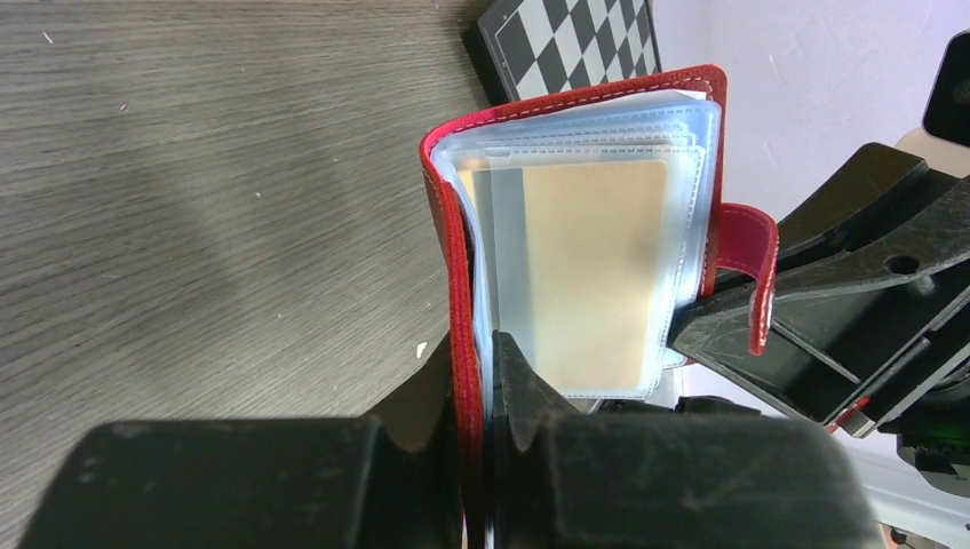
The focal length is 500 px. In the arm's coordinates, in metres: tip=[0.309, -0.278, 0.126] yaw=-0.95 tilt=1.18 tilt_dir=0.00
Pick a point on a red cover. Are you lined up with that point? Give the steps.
Red cover: at (742, 235)
Going straight down, the gripper lands at: (267, 315)
Gap right in the image ≈ 0.048 m
Gap up in the image ≈ 0.031 m
Image right, in the arm's axes = (cos(yaw), sin(yaw)) = (cos(-0.95), sin(-0.95)) = (0.582, -0.813)
Image up, in the arm's axes = (-sin(yaw), cos(yaw)) = (0.813, 0.582)
Move = gap right × image right + gap up × image up = 0.048 × (0.582, -0.813) + 0.031 × (0.813, 0.582) = (0.053, -0.021) m
Target = tip + move = (0.309, -0.278) + (0.053, -0.021) = (0.362, -0.299) m
Distance to move = √(0.053² + (-0.021)²) = 0.057 m
Lined up (within 0.02 m)? 0.057 ≥ 0.02, so no
